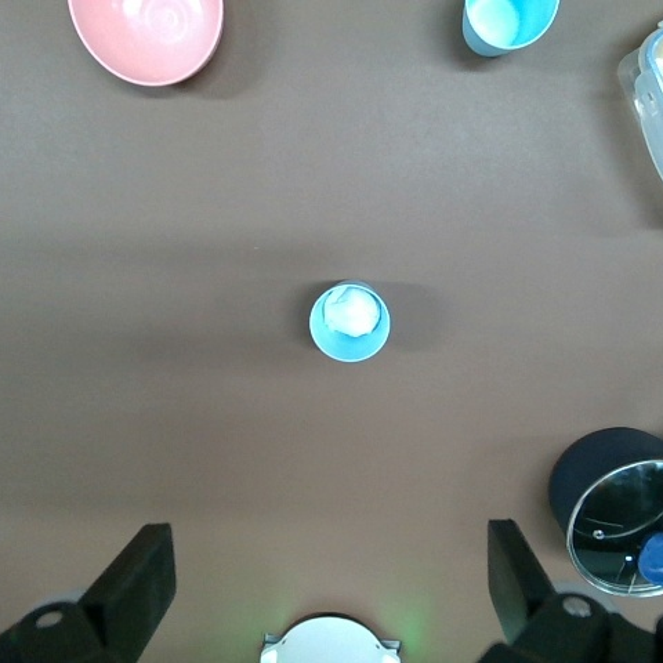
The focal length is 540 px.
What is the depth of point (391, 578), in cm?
68.6
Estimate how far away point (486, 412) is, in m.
0.620
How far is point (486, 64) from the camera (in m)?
0.520
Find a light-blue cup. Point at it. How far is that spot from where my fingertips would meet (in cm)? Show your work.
Where the fingertips would meet: at (332, 528), depth: about 16.4 cm
Light-blue cup: at (497, 26), depth: about 50.2 cm
Ahead = object depth - fingertip depth = 50.2 - 16.4 = 33.8 cm
Right of the fingertips: about 13.4 cm
Down from the fingertips: about -35.0 cm
Distance = sqrt(ahead^2 + right^2 + down^2) = sqrt(33.8^2 + 13.4^2 + (-35.0)^2) = 50.5 cm
